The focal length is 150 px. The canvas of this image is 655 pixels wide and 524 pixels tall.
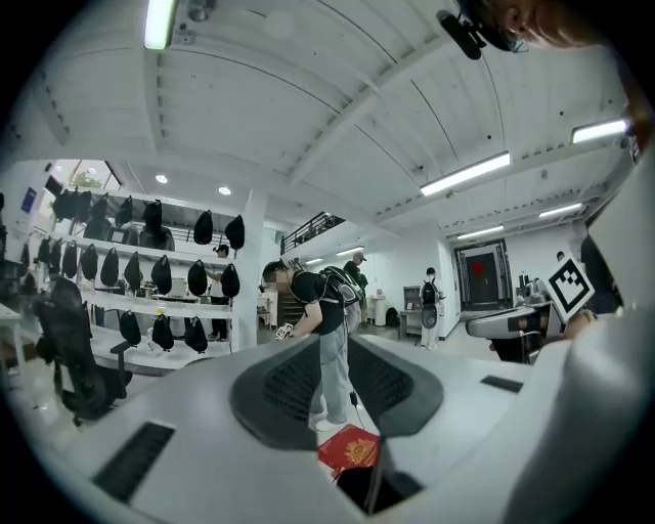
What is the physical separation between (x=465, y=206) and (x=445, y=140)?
1992 mm

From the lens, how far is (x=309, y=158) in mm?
1630

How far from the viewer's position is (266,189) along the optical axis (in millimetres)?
1889

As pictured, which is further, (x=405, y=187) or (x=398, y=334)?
(x=398, y=334)

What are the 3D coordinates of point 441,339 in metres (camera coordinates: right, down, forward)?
(2.516, 1.819, 2.844)

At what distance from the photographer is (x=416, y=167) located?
1831mm

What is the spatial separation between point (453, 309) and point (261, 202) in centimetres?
511.9

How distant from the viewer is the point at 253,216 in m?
1.705

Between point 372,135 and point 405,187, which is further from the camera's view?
point 405,187

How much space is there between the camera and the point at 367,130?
1.378 meters

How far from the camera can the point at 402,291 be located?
3745 mm

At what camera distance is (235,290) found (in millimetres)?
1068

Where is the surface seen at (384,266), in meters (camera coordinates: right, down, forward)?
(1.523, 0.201, 4.276)

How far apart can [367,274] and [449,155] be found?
3.693 meters

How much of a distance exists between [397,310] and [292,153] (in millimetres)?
4068

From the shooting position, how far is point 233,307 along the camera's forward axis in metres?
1.065

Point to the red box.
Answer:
(352, 447)

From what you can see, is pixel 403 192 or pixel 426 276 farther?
pixel 426 276
